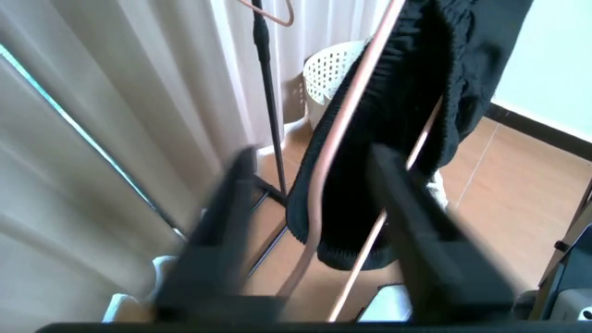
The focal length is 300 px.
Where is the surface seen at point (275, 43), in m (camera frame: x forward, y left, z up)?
(1.031, 0.060, 0.425)

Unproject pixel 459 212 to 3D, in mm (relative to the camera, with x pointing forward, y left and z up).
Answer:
(1233, -687, -185)

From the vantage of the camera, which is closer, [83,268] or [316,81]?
[83,268]

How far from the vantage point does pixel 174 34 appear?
736mm

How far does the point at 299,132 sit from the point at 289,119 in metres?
0.097

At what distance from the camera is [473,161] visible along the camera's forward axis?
53.87 inches

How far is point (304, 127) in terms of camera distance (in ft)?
5.027

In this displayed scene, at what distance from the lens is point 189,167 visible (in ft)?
3.336

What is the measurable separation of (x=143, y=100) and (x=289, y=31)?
1.876ft

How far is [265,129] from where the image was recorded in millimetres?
1320

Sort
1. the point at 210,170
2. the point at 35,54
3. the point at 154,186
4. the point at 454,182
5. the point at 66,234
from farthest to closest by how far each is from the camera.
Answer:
1. the point at 454,182
2. the point at 210,170
3. the point at 154,186
4. the point at 66,234
5. the point at 35,54

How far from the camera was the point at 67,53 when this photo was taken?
0.548 meters

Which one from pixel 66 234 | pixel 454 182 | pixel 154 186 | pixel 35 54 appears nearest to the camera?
pixel 35 54

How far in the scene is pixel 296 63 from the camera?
1.221 m

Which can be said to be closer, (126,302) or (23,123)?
(23,123)

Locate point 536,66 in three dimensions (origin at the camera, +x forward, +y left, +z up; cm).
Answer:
(124.3, -101.8, 42.5)

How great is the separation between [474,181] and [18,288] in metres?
1.597

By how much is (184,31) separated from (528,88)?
1433 millimetres

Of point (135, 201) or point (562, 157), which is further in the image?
point (562, 157)

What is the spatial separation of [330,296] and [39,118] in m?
0.975

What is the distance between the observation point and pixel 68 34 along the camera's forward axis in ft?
1.809

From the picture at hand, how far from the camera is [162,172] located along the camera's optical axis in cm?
91.8

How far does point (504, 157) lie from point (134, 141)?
1.506 m
